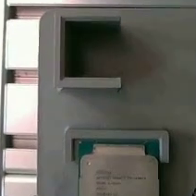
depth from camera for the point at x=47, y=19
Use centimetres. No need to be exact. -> 22
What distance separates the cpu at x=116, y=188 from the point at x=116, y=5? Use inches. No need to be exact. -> 4
